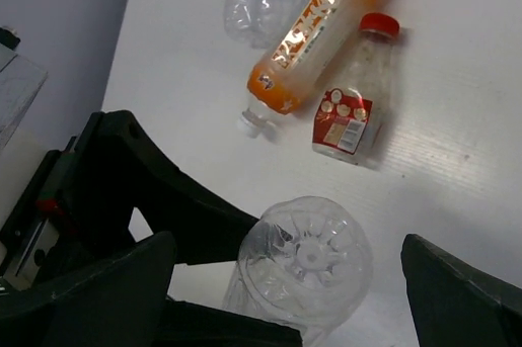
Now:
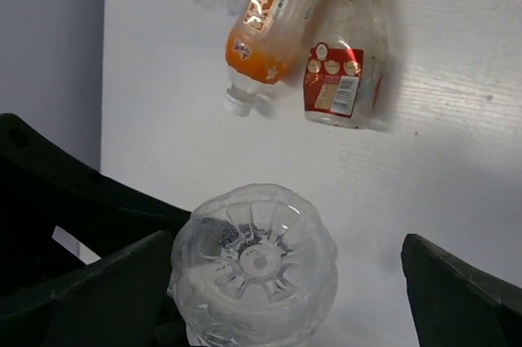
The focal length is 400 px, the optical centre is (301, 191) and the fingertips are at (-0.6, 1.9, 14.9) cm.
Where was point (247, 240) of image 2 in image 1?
[304, 239]
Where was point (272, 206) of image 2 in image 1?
[324, 216]
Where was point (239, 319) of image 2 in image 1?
[302, 294]
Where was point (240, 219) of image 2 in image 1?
[300, 222]
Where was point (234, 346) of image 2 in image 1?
[288, 319]
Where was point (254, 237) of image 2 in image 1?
[309, 238]
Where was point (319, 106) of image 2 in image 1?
[328, 141]
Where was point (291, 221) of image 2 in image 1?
[339, 229]
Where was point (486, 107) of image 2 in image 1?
[463, 164]
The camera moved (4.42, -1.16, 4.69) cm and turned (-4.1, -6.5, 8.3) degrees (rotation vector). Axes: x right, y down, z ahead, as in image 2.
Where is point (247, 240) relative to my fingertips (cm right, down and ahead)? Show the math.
In image 1: (304, 239)
Lens distortion: small
Corrected for the turn = (304, 239) rotated by (4.1, 6.5, -8.3) degrees = (354, 206)
Shift in x = 354 - 247 = 107 px
Pixels from centre = 354 - 301 = 53 px
Depth = (focal length * move right - pixels from centre * move ahead) / shift = (400 * 4.42 - 53 * 4.69) / 107 = (1768 - 248.57) / 107 = 1519.43 / 107 = 14.2 cm
Right of the camera = (x - centre x) * depth / focal length = (247 - 301) * 14.2 / 400 = -1.9 cm
Down from the camera = (y - centre y) * depth / focal length = (240 - 191) * 14.2 / 400 = 1.7 cm
From the fingertips = (right, down, depth) - fingertips = (-1.9, 1.7, 14.2) - (-0.6, 1.9, 14.9) = (-1.3, -0.2, -0.7) cm
Would closing now pinch that exact spot? yes
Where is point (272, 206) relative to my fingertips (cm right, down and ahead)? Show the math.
In image 1: (324, 216)
Lens distortion: small
Corrected for the turn = (324, 216) rotated by (4.1, 6.5, -8.3) degrees = (371, 181)
Shift in x = 371 - 272 = 99 px
Pixels from centre = 371 - 301 = 70 px
Depth = (focal length * move right - pixels from centre * move ahead) / shift = (400 * 4.42 - 70 * 4.69) / 99 = (1768 - 328.3) / 99 = 1439.7 / 99 = 14.5 cm
Right of the camera = (x - centre x) * depth / focal length = (272 - 301) * 14.5 / 400 = -1.1 cm
Down from the camera = (y - centre y) * depth / focal length = (206 - 191) * 14.5 / 400 = 0.5 cm
From the fingertips = (right, down, depth) - fingertips = (-1.1, 0.5, 14.5) - (-0.6, 1.9, 14.9) = (-0.5, -1.4, -0.4) cm
Would closing now pinch that exact spot? maybe
